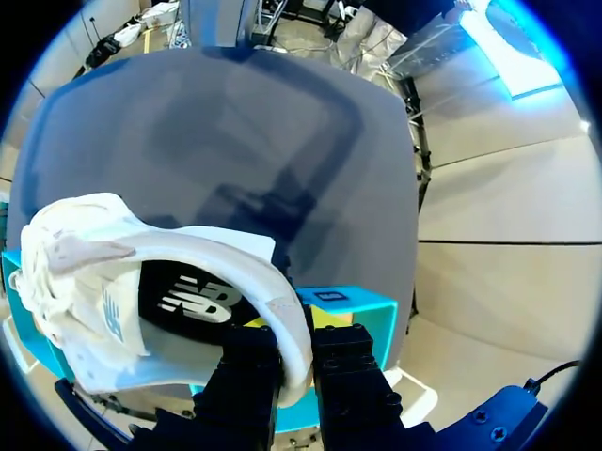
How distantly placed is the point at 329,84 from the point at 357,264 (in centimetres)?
50.8

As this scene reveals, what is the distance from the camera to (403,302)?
1.698 ft

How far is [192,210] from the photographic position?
0.349 meters

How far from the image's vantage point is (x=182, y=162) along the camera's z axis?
342 mm

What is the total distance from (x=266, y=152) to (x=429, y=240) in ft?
4.332

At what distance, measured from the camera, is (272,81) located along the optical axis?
1.324ft

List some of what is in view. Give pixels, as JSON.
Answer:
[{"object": "dark insole", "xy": [189, 301]}]

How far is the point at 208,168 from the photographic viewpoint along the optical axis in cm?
35.9

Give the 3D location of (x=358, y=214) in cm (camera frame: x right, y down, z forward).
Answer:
(14.4, -3.7, 46.5)

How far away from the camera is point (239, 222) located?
14.90 inches

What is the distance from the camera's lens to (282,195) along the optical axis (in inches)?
16.03

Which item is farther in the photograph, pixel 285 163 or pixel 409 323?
pixel 409 323

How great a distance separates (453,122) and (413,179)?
148.7 centimetres

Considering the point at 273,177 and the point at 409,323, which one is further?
the point at 409,323

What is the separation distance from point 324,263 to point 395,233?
0.764 ft

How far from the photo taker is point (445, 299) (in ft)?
3.608

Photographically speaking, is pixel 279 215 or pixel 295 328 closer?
pixel 295 328

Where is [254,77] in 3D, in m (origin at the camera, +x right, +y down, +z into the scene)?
(-0.114, -0.390, 0.389)
